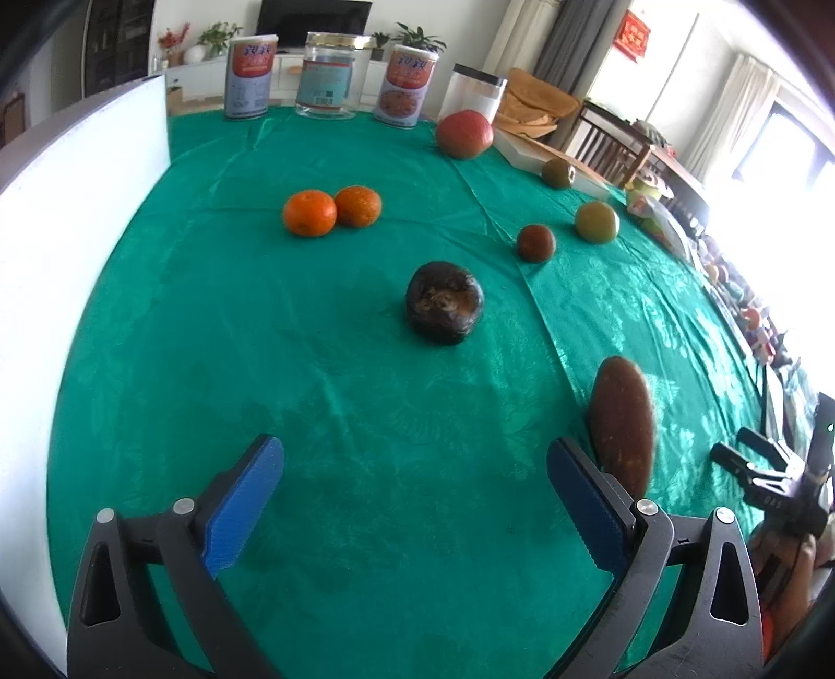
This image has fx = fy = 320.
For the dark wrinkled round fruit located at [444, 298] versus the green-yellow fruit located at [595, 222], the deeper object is the green-yellow fruit.
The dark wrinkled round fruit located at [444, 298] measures 3.9 centimeters across.
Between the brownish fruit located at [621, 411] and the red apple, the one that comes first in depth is the brownish fruit.
